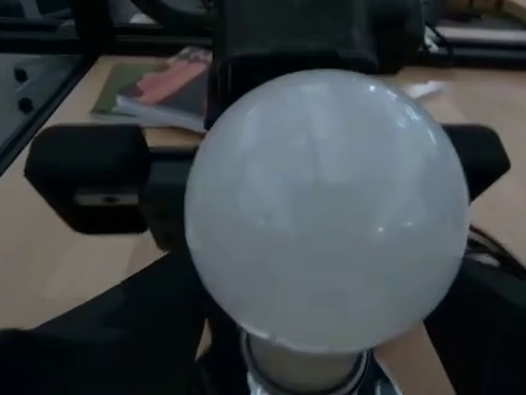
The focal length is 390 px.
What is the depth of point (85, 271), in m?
0.23
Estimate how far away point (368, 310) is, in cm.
6.7
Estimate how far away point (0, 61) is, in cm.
47.7
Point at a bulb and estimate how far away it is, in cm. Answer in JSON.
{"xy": [326, 199], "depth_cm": 6.5}
